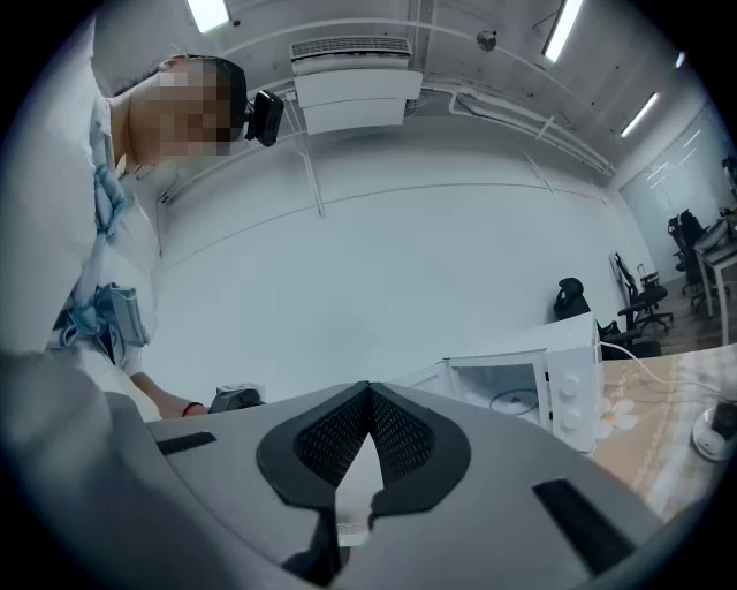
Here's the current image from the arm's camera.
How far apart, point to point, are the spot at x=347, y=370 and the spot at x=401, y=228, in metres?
around 0.935 metres
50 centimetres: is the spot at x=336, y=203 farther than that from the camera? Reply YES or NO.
YES
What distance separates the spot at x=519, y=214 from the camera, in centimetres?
around 114.0 centimetres
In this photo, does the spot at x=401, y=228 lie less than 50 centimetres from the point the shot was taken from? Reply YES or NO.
NO
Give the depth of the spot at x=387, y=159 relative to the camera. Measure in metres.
around 1.284 metres
